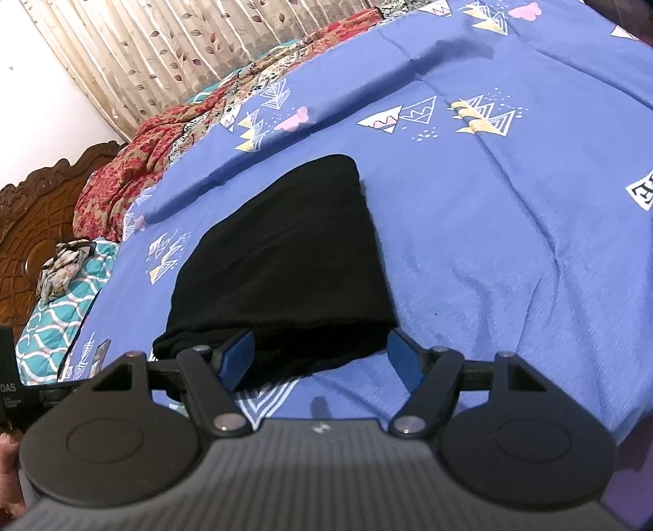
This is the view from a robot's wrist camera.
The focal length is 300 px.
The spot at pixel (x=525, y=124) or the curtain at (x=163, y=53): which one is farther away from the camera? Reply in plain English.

Ranking the spot at pixel (x=525, y=124) and the curtain at (x=163, y=53) by depth, the farther comes out as the curtain at (x=163, y=53).

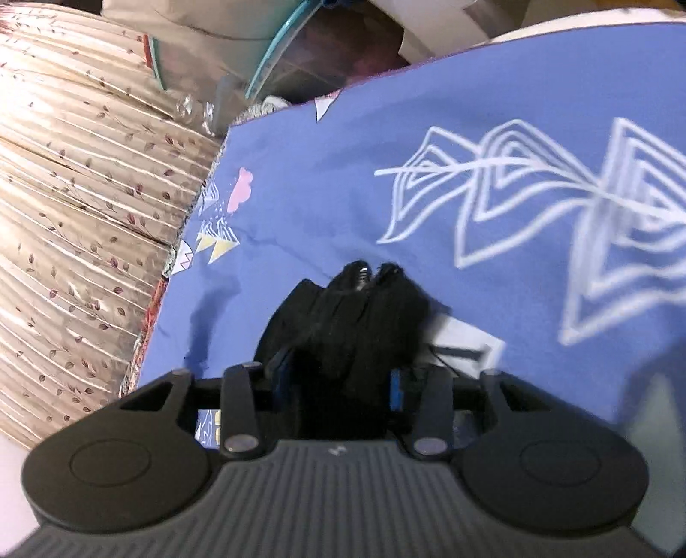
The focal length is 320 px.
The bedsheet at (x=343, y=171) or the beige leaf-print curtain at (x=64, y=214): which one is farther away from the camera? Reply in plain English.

Ranking the bedsheet at (x=343, y=171) and the beige leaf-print curtain at (x=64, y=214) by depth, the farther comes out as the beige leaf-print curtain.

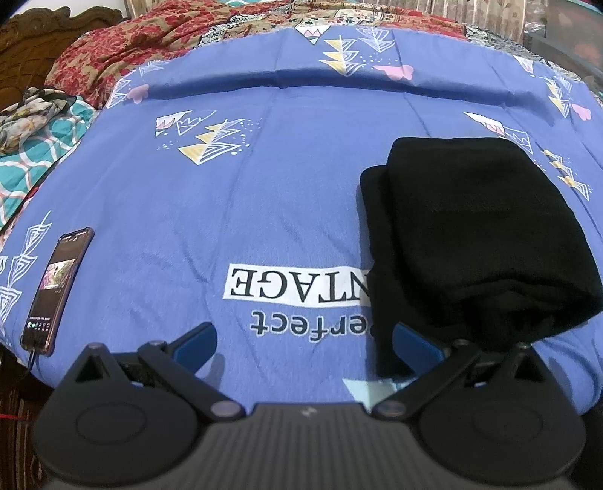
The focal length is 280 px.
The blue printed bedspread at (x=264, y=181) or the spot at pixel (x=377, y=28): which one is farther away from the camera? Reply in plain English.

Ranking the blue printed bedspread at (x=264, y=181) and the spot at pixel (x=377, y=28) by depth, the farther comes out as the spot at pixel (x=377, y=28).

